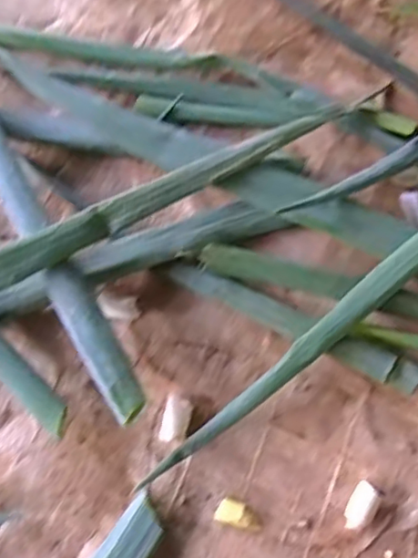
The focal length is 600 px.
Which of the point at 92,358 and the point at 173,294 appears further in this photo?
the point at 173,294

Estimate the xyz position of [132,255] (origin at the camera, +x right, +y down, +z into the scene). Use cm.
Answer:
(-5.8, -1.7, 46.8)

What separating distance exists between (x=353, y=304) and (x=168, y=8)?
1.083 feet

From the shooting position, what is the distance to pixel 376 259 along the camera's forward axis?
0.457m

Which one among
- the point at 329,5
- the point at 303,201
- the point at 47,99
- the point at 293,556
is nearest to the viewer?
the point at 293,556

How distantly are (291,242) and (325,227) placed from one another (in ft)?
0.093

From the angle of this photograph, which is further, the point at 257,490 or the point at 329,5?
the point at 329,5

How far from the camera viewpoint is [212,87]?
528mm

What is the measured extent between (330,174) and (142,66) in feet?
0.620

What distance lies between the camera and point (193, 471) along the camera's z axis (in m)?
0.435

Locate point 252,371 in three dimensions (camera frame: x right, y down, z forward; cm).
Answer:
(3.3, 7.0, 45.1)

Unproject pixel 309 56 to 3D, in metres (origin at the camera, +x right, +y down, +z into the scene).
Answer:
(0.089, -0.197, 0.543)

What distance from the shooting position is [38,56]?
554 millimetres

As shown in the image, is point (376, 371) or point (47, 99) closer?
point (376, 371)

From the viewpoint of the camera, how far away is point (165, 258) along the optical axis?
1.535 ft

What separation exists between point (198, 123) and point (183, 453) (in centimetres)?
27.6

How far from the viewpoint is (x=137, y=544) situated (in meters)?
0.407

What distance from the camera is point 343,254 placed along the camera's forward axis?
0.464 metres

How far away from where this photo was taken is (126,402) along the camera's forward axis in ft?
1.342

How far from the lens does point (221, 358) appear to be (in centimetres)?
46.1

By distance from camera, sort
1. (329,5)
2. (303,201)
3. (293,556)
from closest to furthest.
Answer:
(293,556) → (303,201) → (329,5)

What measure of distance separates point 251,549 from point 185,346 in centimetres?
15.6

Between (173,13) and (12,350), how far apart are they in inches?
13.30
